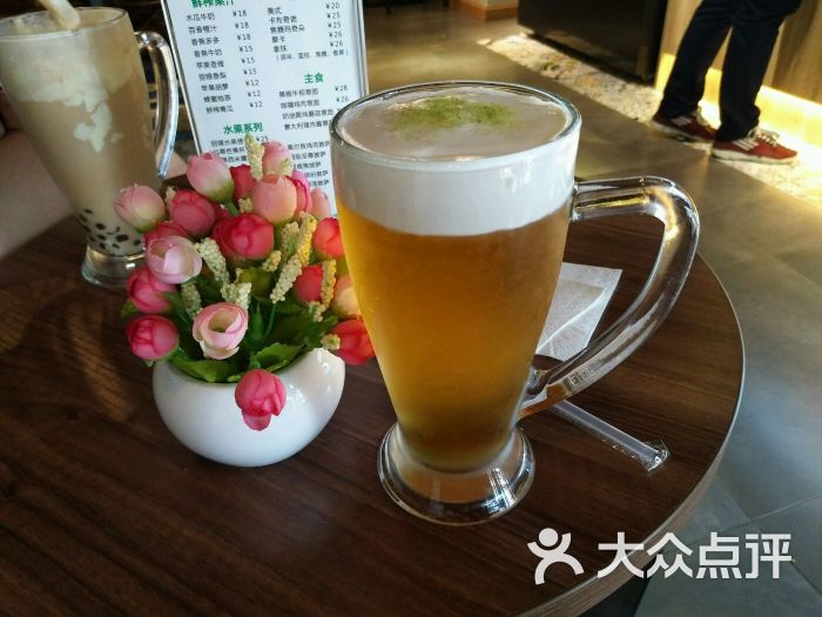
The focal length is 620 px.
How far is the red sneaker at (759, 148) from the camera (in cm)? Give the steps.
Edge pixels: (711, 147), (798, 153)
True span parallel to the image plane: about 33.9 cm
Span in pixels = sqrt((798 - 711)^2 + (153 - 147)^2) = 87 px
Depth = focal length * true span / span in pixels = 620 * 33.9 / 87 = 241.6 cm
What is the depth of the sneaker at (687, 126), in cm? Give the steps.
Edge pixels: (654, 128), (714, 128)
True span parallel to the image plane: about 25.8 cm
Span in pixels = 714 - 654 = 60 px
Depth = focal length * true span / span in pixels = 620 * 25.8 / 60 = 266.6 cm
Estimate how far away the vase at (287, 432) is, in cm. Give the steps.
Edge pixels: (154, 402), (345, 385)
True span parallel to the image plane: about 10.4 cm
Span in pixels = sqrt((345 - 154)^2 + (402 - 385)^2) = 192 px
Depth = focal length * true span / span in pixels = 620 * 10.4 / 192 = 33.6 cm
